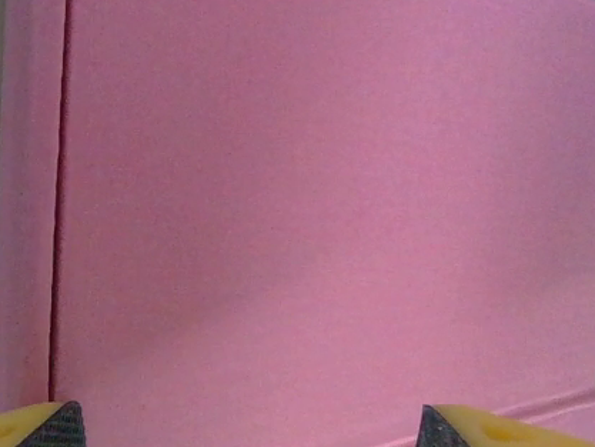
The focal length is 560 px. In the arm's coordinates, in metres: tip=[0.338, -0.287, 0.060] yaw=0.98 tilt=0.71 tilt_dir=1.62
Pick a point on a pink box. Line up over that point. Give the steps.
Pink box: pixel (314, 136)
Where the gripper would land: (159, 340)
Offset right in the picture ≈ 0.045 m
Offset up in the picture ≈ 0.046 m
Picture right, in the arm's axes = (cos(yaw), sin(yaw)) = (cos(0.98), sin(0.98)) = (0.557, 0.830)
Picture up, in the arm's axes = (-sin(yaw), cos(yaw)) = (-0.830, 0.557)
Move = offset right × picture right + offset up × picture up = 0.045 × (0.557, 0.830) + 0.046 × (-0.830, 0.557) = (-0.013, 0.063) m
Target = tip + move = (0.338, -0.287) + (-0.013, 0.063) = (0.325, -0.224) m
Distance to move = √((-0.013)² + 0.063²) = 0.064 m
Lined up already (within 0.02 m)? 0.064 ≥ 0.02, so no
